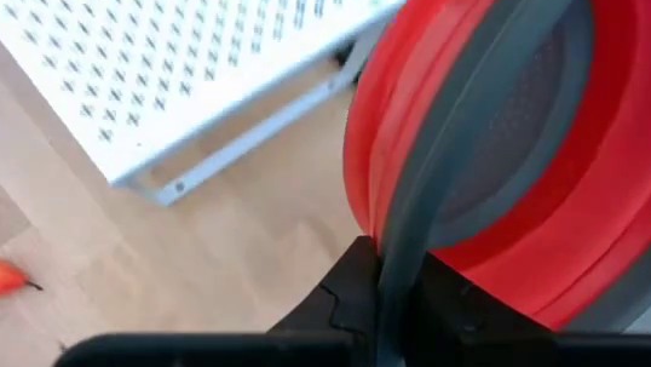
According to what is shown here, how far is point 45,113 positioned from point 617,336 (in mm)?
403

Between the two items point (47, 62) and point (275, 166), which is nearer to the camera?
point (47, 62)

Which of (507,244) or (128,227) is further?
(128,227)

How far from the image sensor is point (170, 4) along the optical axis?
0.753 feet

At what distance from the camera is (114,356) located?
0.035m

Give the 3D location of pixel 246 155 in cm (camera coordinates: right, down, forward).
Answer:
(-7.2, -2.6, 36.1)

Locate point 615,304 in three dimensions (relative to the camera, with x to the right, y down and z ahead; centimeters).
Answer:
(13.4, 5.6, 17.4)

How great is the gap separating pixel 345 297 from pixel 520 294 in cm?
13.2

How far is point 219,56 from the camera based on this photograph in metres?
0.230

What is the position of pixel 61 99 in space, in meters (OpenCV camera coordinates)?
(-0.139, -0.044, 0.208)

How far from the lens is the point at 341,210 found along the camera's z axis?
0.371 meters

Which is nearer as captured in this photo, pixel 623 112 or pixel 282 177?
pixel 623 112

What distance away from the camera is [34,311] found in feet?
1.003

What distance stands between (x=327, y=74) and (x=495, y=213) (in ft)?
0.857

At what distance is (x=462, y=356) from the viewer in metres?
0.053

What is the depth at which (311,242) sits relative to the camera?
1.180 ft

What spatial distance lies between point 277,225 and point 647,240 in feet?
0.872

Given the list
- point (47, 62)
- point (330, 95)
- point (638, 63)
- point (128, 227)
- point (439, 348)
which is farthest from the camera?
point (330, 95)

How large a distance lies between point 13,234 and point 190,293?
5.61 inches

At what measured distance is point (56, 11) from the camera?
0.216 m

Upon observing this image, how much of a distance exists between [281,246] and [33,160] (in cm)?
21.4

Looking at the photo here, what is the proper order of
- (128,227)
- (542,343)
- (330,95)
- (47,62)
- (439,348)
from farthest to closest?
(330,95) > (128,227) > (47,62) > (439,348) > (542,343)

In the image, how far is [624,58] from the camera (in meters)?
0.152
